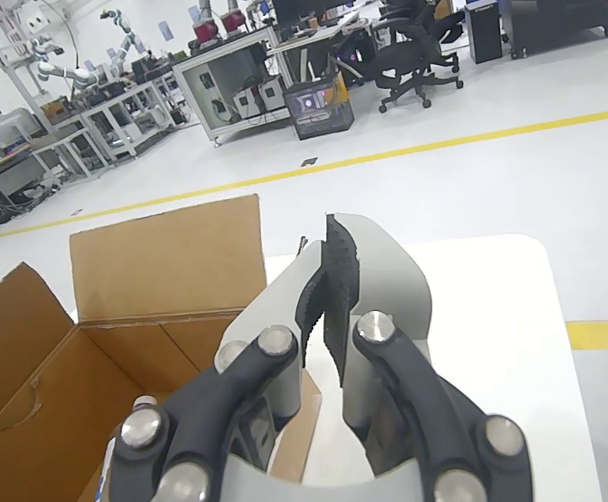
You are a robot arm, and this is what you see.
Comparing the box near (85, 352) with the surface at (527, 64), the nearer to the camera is the box near (85, 352).
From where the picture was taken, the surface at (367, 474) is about 14.6 in away.
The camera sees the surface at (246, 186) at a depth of 110.6 in.
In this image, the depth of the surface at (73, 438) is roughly 18.8 in.
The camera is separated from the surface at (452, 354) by 17.1 in.
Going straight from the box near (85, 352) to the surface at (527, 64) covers 139.1 in.
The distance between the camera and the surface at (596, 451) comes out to 31.1 in.
